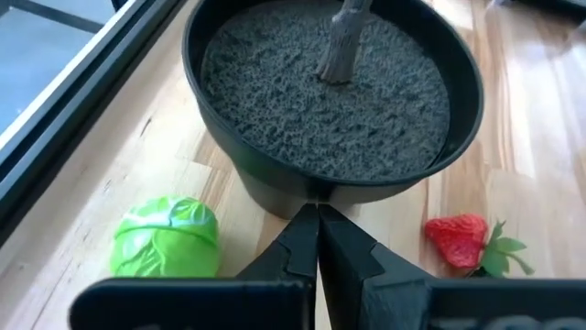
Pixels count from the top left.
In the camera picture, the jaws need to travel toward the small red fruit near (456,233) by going down.
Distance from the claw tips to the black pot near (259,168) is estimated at 3.1 cm.
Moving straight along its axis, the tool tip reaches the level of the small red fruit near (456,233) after 5.4 cm.
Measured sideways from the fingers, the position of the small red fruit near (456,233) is 8.5 cm right.
